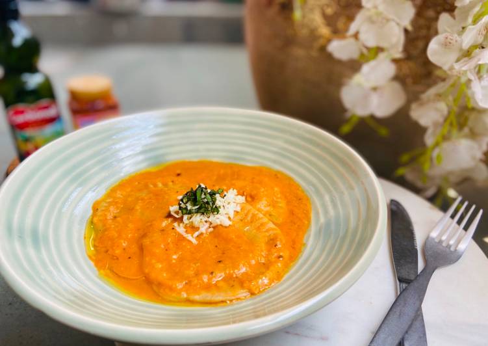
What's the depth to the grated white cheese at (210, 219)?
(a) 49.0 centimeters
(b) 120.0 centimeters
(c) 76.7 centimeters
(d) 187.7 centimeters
a
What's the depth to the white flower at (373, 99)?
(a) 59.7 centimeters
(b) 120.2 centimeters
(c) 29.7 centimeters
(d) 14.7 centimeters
a
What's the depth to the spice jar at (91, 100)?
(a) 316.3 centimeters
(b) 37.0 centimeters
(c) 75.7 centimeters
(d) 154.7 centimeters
c
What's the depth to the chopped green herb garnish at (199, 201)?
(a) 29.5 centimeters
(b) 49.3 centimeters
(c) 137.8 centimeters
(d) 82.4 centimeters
b
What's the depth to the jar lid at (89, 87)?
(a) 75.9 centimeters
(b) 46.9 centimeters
a
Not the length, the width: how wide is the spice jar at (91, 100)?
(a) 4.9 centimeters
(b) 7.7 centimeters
a
